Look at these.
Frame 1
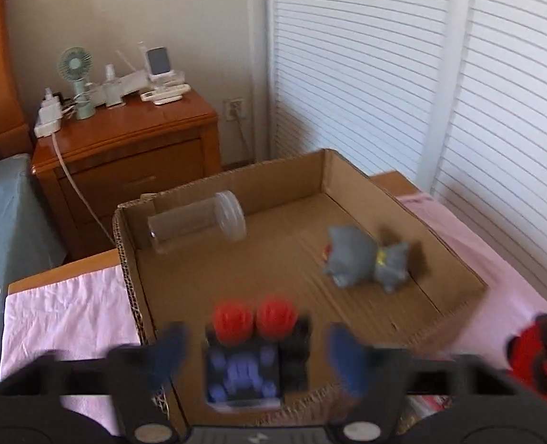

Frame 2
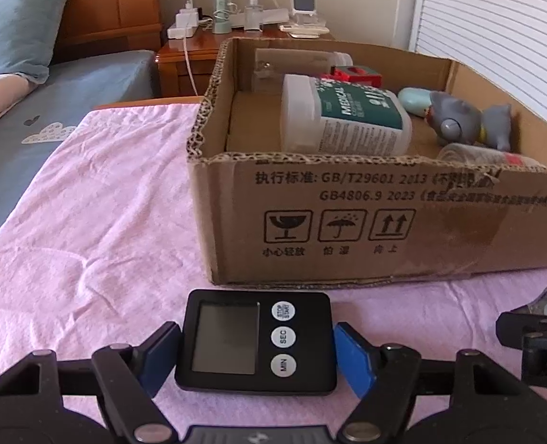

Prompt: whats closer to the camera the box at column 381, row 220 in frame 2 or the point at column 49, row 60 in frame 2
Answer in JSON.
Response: {"result": "box at column 381, row 220 in frame 2"}

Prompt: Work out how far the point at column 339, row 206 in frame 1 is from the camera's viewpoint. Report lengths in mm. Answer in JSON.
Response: {"result_mm": 418}

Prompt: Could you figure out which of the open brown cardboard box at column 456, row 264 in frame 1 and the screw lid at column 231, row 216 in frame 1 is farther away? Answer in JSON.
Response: {"result": "screw lid"}

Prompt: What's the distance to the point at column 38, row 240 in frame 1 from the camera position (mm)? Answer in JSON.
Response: {"result_mm": 657}

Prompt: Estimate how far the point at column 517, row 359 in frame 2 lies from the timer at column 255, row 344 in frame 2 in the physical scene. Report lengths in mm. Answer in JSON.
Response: {"result_mm": 140}

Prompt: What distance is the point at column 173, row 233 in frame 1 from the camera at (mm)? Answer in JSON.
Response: {"result_mm": 322}

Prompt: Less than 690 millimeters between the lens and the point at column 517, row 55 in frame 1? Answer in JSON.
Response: {"result": true}

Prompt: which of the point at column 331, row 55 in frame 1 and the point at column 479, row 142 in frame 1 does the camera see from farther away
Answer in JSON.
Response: {"result": "point at column 331, row 55 in frame 1"}

